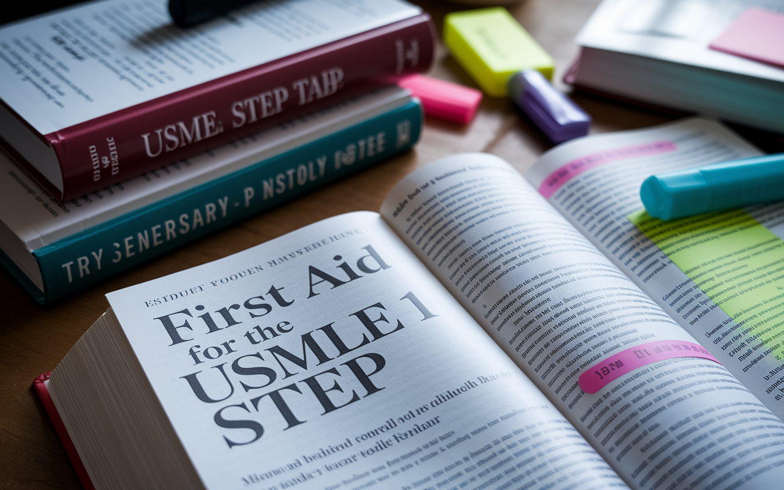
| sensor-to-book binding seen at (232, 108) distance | 18.8 inches. |
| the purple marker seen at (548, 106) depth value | 22.2 inches. |
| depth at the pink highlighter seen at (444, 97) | 22.9 inches. |
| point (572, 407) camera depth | 15.8 inches. |
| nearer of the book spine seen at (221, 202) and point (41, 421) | Point (41, 421). |
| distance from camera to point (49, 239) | 17.0 inches. |
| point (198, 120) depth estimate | 18.5 inches. |
